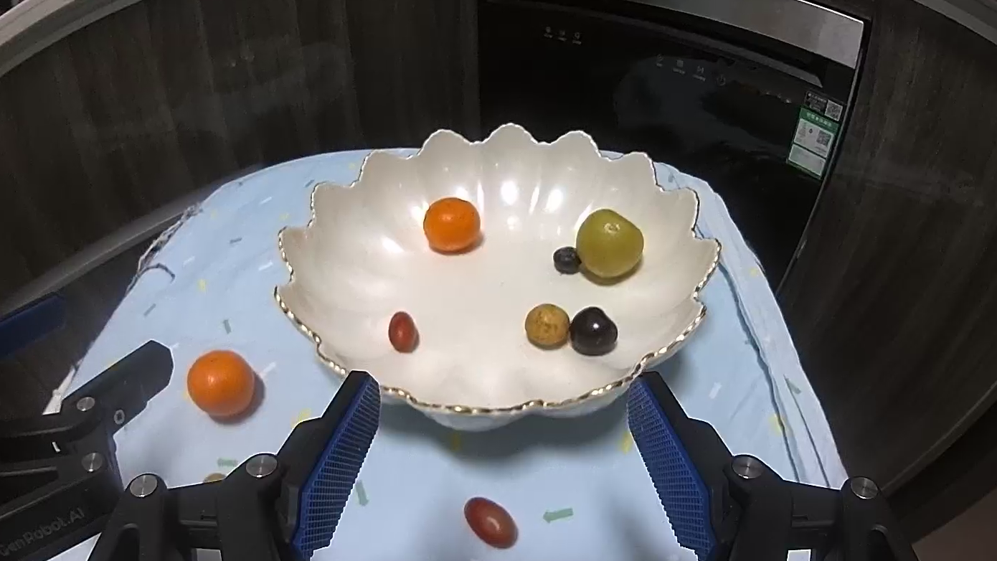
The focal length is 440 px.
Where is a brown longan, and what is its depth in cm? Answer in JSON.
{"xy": [546, 324], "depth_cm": 26.3}
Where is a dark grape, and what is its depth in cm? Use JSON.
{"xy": [593, 331], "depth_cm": 25.6}
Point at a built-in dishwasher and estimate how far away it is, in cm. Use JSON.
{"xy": [668, 64], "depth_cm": 45.6}
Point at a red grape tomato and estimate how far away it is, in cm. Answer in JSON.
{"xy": [490, 521], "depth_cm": 18.2}
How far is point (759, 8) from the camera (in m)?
0.332
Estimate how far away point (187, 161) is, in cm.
52.5
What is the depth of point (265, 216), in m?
0.406
